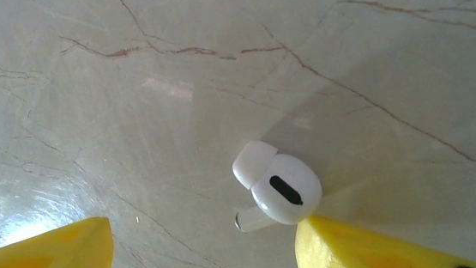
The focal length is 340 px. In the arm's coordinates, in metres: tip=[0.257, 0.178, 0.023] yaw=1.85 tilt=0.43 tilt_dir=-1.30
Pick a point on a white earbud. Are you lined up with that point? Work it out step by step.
White earbud: at (284, 186)
Where the gripper would land: (222, 199)
Error right in the image ~ 0.018 m
Error up in the image ~ 0.017 m
Image right, in the arm's axes = (cos(yaw), sin(yaw)) = (cos(1.85), sin(1.85)) = (-0.276, 0.961)
Image up, in the arm's axes = (-sin(yaw), cos(yaw)) = (-0.961, -0.276)
Move = error right * image right + error up * image up = 0.018 * (-0.276, 0.961) + 0.017 * (-0.961, -0.276) = (-0.021, 0.013) m
New position = tip + move = (0.257, 0.178) + (-0.021, 0.013) = (0.236, 0.191) m
Distance to move = sqrt((-0.021)**2 + 0.013**2) = 0.025 m
Lined up (within 0.02 m)? 0.025 >= 0.02, so no
